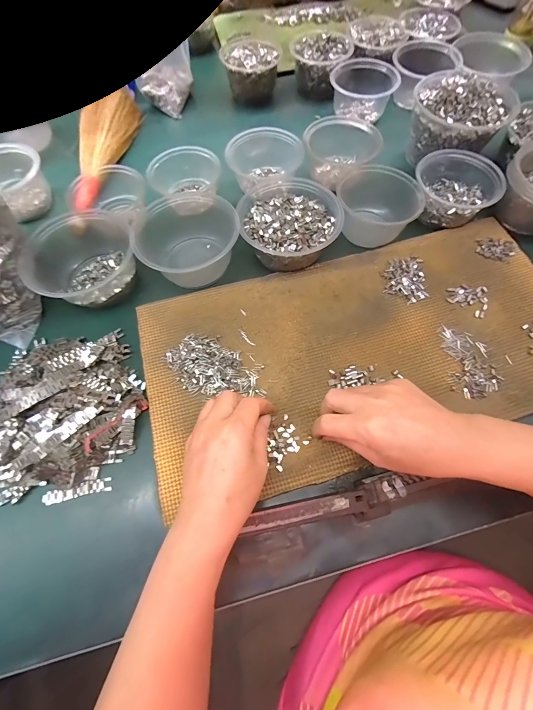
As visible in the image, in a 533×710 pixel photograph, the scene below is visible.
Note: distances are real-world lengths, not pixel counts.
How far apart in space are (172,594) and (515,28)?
1.05 metres

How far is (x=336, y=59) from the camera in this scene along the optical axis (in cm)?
52.3

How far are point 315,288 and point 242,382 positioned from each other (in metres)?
0.16

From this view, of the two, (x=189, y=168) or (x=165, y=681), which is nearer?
(x=165, y=681)

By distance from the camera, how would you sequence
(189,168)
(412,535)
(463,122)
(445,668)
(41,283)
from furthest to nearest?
(189,168) → (463,122) → (41,283) → (412,535) → (445,668)

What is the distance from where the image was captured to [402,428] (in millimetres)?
238

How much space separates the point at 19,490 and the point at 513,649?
0.43 metres

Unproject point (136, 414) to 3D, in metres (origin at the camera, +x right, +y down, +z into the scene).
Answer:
(-0.143, 0.065, 0.326)

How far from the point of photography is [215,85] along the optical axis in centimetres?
58.5

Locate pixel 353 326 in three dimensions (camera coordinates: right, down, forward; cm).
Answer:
(10.9, -3.5, 37.1)

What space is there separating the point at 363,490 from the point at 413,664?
114 millimetres

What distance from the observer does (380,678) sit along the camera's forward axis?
20.0cm

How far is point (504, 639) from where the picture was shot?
0.20 metres

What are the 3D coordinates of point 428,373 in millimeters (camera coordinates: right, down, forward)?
(187, 22, 342)

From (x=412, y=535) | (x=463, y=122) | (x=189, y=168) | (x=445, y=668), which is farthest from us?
(x=189, y=168)

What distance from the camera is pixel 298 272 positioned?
0.41m

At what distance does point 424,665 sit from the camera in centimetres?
19.7

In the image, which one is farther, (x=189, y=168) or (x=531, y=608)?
(x=189, y=168)

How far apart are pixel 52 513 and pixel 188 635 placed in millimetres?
189

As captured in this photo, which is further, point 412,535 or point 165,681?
point 412,535

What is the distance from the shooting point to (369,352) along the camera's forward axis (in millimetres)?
355

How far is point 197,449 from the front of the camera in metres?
0.25

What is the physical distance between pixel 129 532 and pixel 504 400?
0.42m
